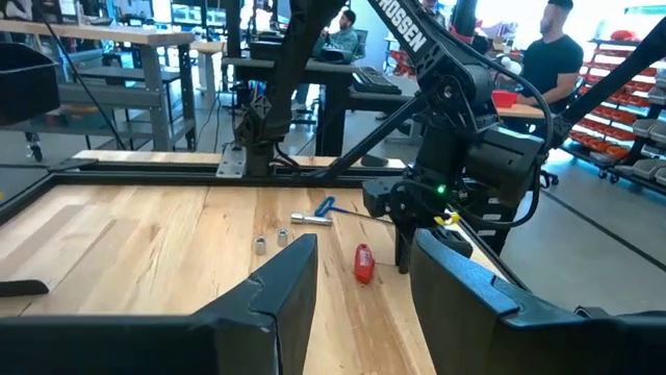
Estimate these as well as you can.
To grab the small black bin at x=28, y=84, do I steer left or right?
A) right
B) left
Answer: B) left
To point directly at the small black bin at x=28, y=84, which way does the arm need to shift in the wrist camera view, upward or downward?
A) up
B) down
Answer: A) up
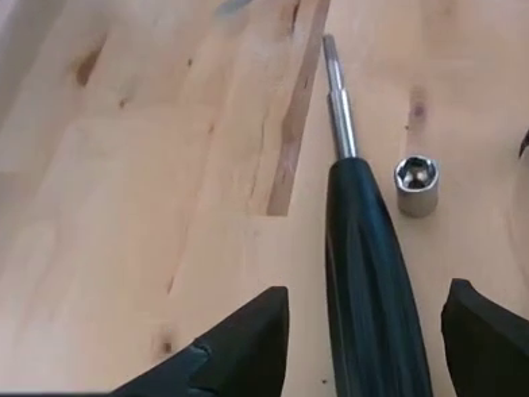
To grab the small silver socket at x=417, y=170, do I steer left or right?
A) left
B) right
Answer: B) right
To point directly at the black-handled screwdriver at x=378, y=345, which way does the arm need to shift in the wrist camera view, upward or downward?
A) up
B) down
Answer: B) down
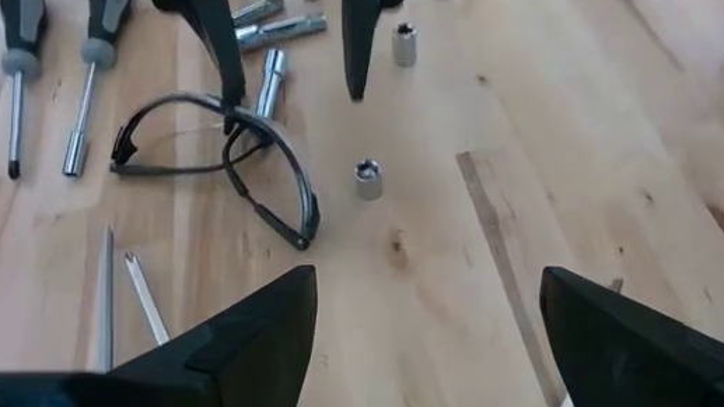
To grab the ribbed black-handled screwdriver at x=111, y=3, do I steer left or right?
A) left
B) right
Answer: A) left
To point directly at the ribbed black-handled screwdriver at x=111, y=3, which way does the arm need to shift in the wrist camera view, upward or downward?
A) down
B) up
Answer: B) up
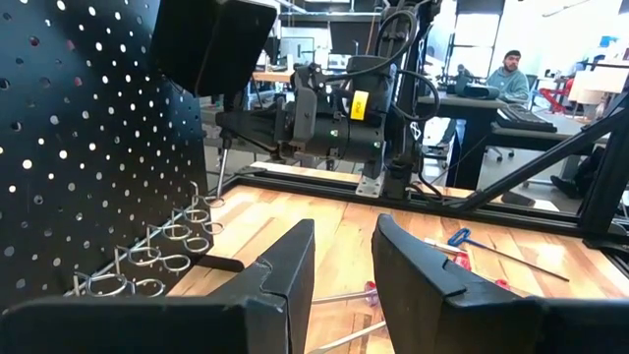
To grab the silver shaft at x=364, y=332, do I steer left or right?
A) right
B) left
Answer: A) right
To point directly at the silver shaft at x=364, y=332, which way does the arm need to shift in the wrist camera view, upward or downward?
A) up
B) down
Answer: B) down
